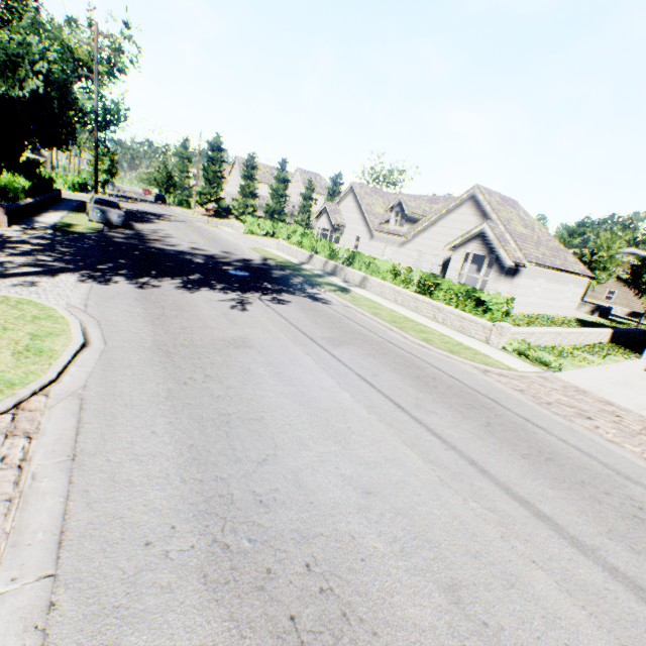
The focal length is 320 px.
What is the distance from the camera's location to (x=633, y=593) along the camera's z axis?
351cm

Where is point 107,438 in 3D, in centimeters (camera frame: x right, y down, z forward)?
(-268, 144, 401)

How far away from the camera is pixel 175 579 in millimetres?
2703

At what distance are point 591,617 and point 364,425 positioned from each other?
3218 mm

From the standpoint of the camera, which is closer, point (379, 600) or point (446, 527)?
point (379, 600)

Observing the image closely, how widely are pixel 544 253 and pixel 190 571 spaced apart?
2645cm

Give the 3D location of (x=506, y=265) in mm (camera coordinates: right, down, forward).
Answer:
(11530, -3589, 20328)

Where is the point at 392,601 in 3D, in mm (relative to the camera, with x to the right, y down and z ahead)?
(623, 2507, 2912)

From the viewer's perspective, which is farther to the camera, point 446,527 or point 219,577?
point 446,527

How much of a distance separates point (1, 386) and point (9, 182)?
1792cm

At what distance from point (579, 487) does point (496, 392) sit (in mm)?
3084

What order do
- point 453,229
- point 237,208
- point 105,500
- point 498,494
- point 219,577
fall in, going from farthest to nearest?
point 237,208 → point 453,229 → point 498,494 → point 105,500 → point 219,577

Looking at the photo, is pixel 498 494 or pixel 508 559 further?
pixel 498 494

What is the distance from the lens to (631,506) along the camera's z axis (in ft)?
16.1

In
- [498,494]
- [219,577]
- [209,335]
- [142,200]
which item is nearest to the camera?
[219,577]

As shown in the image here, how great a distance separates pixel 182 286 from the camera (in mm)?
11172

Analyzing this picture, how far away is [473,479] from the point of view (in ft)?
15.5

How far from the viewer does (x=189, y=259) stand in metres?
15.9

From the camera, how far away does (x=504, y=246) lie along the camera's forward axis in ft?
65.7

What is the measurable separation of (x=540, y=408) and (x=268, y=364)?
6.45m

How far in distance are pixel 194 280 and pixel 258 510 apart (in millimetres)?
10437

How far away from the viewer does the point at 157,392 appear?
16.9 feet

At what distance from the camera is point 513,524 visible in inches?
161
